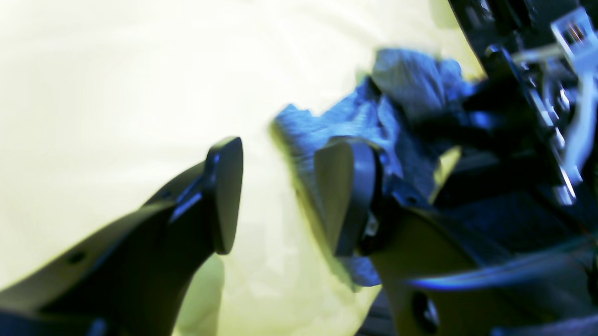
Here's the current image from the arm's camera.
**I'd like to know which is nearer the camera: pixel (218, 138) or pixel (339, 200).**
pixel (339, 200)

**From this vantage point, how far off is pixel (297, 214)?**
24.1 cm

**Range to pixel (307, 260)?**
23.4 cm

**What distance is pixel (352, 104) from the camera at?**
30.6 cm

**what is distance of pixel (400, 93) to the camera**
29.2 cm

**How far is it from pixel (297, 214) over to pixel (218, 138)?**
9.3 cm

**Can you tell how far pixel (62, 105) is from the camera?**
16.0 cm

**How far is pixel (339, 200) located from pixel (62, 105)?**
17.5 cm

